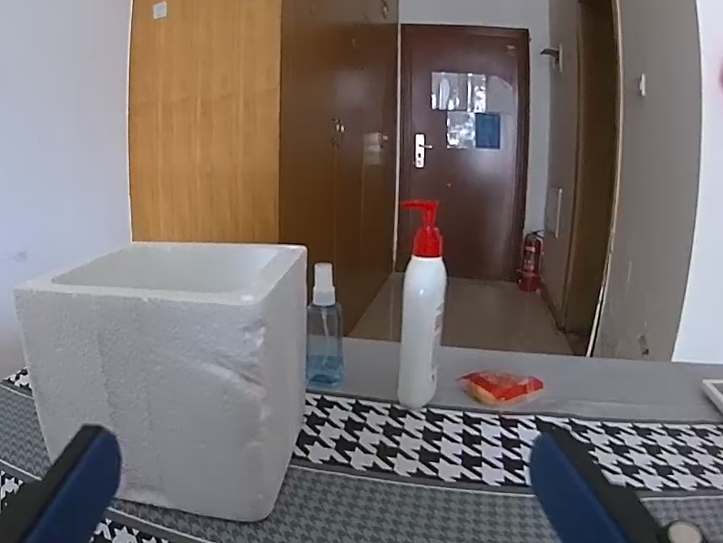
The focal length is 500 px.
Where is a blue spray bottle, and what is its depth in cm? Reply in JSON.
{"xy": [326, 327], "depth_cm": 51.5}
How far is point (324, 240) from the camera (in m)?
2.062
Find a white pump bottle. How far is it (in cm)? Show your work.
Position in the image: (421, 335)
Edges: (419, 408), (426, 201)
Span in pixels = √((426 - 419)² + (408 - 201)²) = 207 px
Actual span ≈ 19.9 cm
Depth = focal length × actual span / span in pixels = 500 × 19.9 / 207 = 48.1 cm
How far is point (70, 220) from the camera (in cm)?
141.6
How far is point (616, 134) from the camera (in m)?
1.811
